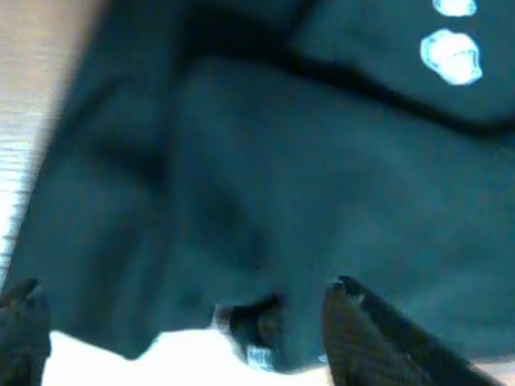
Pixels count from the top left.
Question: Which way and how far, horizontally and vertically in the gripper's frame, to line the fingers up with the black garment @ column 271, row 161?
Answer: It's 3.4 cm to the right and 3.0 cm down.

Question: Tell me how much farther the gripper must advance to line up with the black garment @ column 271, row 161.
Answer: It's 10.7 cm.

